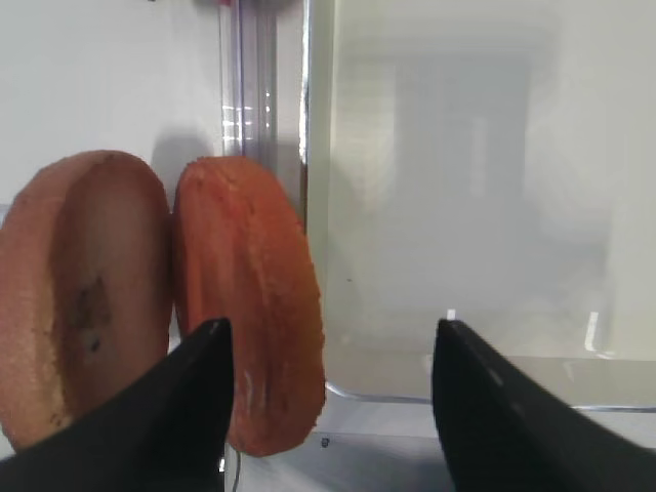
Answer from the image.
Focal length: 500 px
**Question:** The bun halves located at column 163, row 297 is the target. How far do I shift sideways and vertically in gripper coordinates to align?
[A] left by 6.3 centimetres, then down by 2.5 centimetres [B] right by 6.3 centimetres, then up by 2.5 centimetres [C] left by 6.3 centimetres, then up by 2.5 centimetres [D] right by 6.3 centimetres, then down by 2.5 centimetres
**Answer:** A

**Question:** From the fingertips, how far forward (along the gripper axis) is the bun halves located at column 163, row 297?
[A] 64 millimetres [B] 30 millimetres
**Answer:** A

